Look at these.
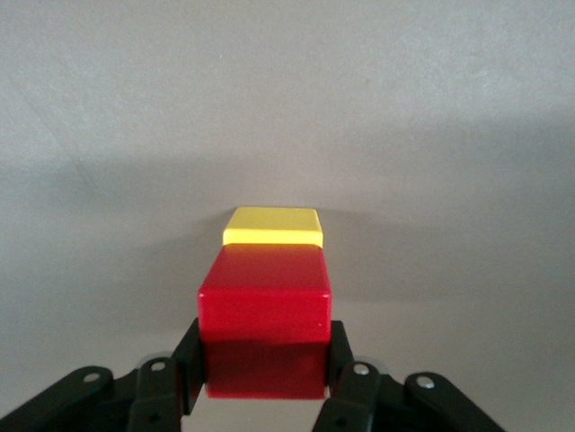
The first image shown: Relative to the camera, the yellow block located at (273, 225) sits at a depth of 19 cm.
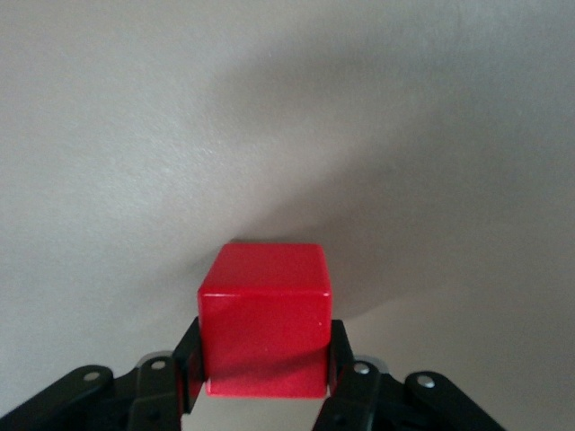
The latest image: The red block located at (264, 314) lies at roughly 13 cm from the camera.
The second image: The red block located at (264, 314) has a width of 5 cm.
